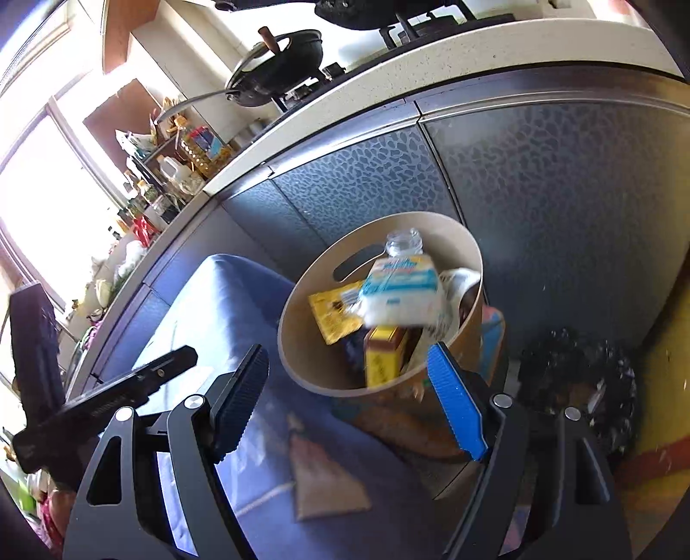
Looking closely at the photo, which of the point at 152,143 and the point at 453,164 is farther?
the point at 152,143

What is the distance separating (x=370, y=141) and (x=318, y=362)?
11.41 inches

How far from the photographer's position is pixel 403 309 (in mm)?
191

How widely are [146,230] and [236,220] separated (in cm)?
54.0

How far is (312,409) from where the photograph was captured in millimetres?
199

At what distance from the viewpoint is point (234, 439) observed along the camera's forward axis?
7.0cm

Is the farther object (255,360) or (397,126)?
(397,126)

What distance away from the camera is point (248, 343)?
246 millimetres

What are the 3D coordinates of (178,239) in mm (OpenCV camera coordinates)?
(-545, -137, 732)

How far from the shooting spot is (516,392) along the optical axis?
449mm

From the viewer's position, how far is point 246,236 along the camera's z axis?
2.935ft

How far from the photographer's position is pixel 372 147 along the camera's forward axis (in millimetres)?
336

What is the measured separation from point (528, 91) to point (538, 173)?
0.097 m

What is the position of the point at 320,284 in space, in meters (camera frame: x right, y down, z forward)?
(-0.032, 0.004, 0.324)

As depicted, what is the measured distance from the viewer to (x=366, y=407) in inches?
8.09

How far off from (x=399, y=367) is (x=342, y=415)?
0.068m

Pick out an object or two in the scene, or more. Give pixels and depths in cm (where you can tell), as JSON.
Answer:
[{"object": "round beige bin", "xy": [301, 365], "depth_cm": 24.5}, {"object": "clear plastic bottle", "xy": [403, 243]}, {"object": "white-and-blue carton", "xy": [399, 297], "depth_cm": 19.1}, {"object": "yellow wrapper", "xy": [331, 315], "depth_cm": 27.9}, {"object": "black crumpled bag", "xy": [578, 387]}, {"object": "yellow-and-brown box", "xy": [381, 357], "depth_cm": 19.4}]

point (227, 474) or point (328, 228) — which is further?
point (328, 228)
